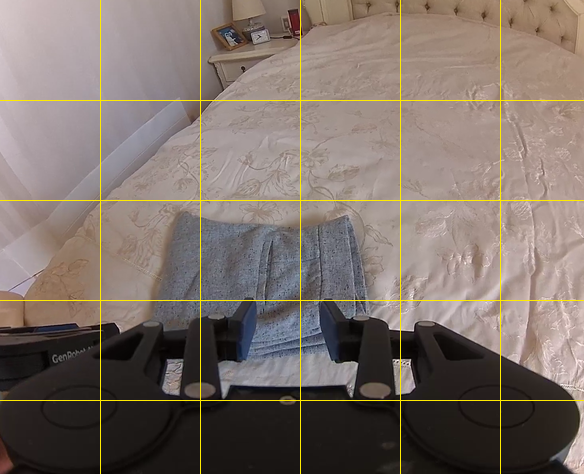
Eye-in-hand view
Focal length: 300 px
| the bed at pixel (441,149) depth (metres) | 0.561 |
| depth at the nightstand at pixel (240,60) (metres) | 1.636 |
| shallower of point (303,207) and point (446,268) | point (446,268) |
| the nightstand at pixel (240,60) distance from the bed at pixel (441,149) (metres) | 1.565 |
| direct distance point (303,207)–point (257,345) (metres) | 0.255 |
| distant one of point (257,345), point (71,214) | point (71,214) |
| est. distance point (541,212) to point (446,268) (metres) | 0.258 |
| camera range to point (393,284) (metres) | 0.394 |
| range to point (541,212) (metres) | 0.410 |
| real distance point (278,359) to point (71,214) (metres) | 1.293 |
